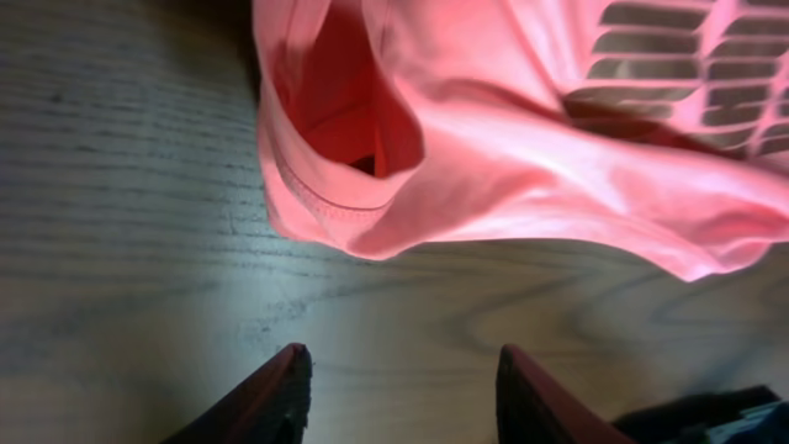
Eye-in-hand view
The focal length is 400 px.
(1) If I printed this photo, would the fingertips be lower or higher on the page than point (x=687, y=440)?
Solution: higher
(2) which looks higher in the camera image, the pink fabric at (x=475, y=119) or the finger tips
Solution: the pink fabric at (x=475, y=119)
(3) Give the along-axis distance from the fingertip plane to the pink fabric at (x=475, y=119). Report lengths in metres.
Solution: around 0.088 m
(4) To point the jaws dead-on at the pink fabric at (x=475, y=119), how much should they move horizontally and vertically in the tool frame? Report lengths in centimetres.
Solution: 3.1 cm to the right and 4.0 cm up
